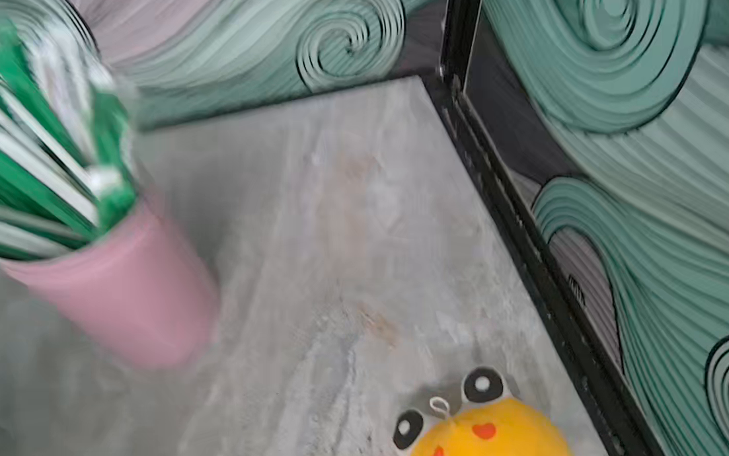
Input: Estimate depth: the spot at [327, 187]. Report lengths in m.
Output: 0.501 m
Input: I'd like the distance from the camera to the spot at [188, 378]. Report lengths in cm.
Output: 38.2 cm
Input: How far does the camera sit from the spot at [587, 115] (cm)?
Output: 41.9 cm
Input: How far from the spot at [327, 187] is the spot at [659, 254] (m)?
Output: 0.322 m
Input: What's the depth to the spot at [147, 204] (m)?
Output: 0.301 m
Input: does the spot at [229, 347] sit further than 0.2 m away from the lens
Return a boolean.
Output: True
